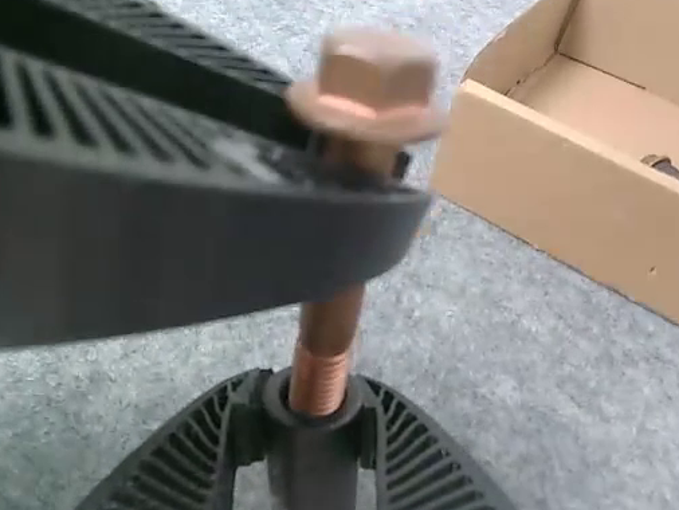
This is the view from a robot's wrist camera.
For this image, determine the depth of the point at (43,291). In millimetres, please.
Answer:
52 millimetres
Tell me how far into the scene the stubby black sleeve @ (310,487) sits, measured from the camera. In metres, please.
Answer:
0.122 metres
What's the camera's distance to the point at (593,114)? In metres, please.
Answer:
0.391 metres
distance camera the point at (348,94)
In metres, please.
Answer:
0.082 metres
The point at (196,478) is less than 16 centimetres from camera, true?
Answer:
Yes
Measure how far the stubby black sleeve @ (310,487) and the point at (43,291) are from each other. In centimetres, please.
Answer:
8.5 centimetres
